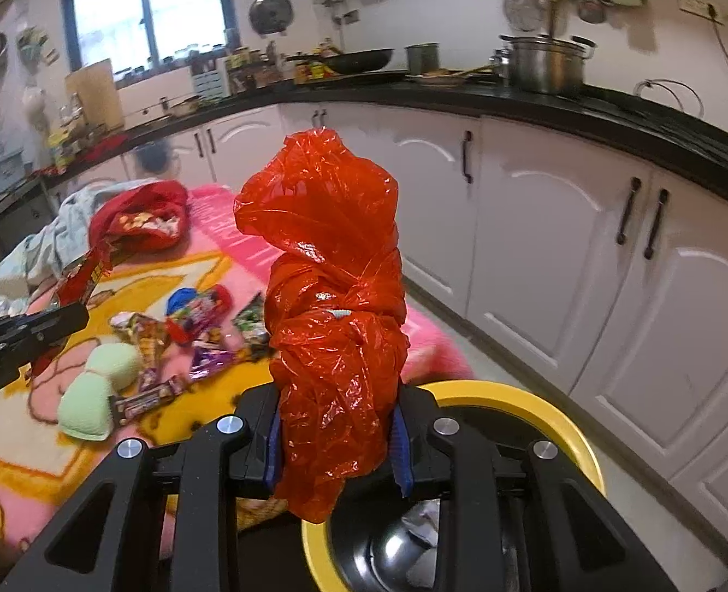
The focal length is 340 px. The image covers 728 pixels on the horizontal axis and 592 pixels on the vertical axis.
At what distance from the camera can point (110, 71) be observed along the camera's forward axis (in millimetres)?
1193

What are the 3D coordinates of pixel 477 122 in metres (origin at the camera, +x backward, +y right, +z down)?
(-0.638, 0.256, -0.376)

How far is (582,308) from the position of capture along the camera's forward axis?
60.6cm

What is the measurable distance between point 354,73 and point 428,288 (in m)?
0.949

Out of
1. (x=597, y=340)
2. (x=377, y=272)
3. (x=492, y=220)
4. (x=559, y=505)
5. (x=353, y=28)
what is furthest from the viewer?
(x=353, y=28)

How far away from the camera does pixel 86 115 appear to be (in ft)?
3.877

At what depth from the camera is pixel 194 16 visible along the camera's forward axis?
138.1cm

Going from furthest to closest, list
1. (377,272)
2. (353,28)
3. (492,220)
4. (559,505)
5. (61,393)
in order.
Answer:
(353,28)
(492,220)
(61,393)
(377,272)
(559,505)

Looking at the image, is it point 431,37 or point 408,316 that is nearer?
point 408,316

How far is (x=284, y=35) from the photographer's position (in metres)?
1.666

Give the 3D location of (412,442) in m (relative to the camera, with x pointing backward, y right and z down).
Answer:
(-0.076, 0.012, 0.036)

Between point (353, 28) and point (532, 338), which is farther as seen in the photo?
point (353, 28)

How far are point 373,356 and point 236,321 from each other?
291mm

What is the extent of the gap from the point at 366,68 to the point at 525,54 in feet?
2.413

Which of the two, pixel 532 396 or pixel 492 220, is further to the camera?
pixel 492 220

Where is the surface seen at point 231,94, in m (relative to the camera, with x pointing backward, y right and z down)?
(-1.708, -0.811, -1.263)

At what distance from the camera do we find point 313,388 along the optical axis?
0.270ft

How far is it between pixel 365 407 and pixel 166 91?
2237 millimetres

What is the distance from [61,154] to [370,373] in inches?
86.87

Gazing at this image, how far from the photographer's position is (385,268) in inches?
4.53

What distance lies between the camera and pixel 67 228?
48.5 centimetres

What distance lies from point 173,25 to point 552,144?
2270mm

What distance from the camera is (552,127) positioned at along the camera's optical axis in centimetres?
48.7
